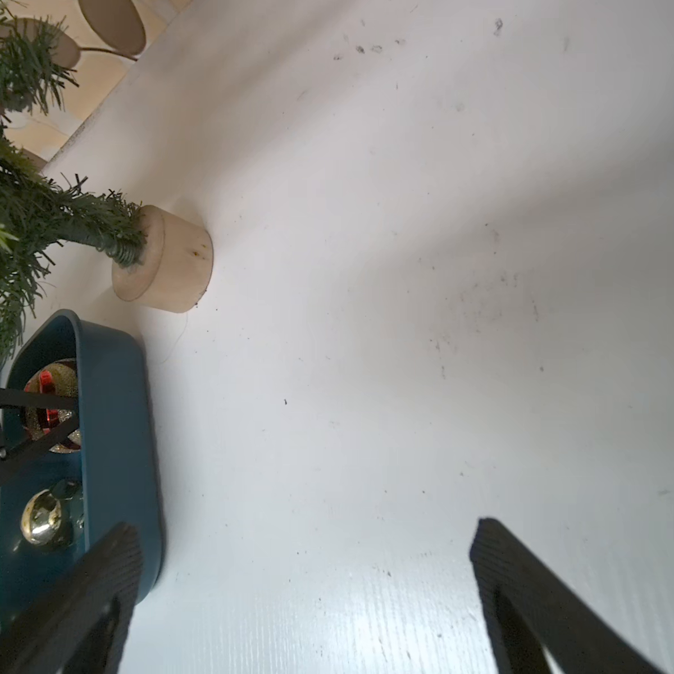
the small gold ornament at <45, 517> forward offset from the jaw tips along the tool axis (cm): 17.3
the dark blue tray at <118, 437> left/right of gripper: left
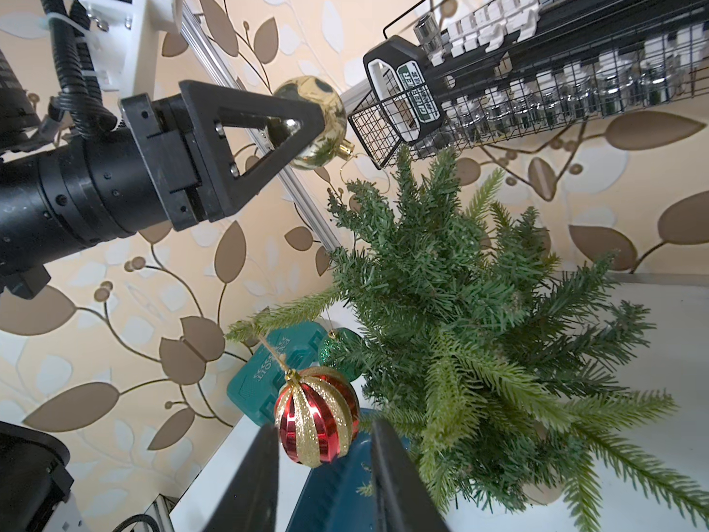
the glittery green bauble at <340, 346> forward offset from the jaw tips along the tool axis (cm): 19.3
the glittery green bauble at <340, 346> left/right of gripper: right
